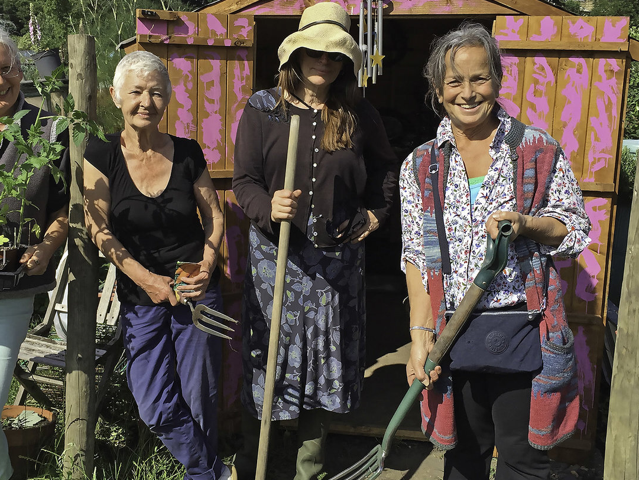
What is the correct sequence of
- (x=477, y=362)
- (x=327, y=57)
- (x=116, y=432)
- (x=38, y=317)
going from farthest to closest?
1. (x=38, y=317)
2. (x=116, y=432)
3. (x=327, y=57)
4. (x=477, y=362)

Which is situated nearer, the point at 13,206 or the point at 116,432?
the point at 13,206

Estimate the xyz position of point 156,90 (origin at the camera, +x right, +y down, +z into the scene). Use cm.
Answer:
(-71, -65, 263)

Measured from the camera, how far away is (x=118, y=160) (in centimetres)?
271

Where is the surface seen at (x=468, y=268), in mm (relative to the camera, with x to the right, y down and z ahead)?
(563, 109, 2378)

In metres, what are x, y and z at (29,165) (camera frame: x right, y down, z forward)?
(-1.17, -0.30, 2.39)

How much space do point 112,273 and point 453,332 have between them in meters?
2.59

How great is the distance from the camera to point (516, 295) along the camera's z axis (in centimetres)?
236

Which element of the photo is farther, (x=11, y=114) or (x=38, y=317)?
(x=38, y=317)

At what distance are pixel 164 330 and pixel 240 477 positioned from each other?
1.14 m

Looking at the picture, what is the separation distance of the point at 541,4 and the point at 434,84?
1677 millimetres

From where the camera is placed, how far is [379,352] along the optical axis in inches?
214

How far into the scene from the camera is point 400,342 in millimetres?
5680

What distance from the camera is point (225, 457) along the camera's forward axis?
3711 millimetres

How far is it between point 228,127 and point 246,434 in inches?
72.5

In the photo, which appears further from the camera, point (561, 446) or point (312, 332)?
point (561, 446)

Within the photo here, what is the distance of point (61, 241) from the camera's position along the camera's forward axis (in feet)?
8.68

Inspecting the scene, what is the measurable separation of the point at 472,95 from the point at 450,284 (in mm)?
716

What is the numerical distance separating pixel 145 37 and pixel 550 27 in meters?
2.32

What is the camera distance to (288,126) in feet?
9.55

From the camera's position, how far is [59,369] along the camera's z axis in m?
4.39

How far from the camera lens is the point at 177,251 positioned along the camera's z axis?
2760mm

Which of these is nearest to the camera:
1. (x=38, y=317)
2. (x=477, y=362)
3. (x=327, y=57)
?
(x=477, y=362)
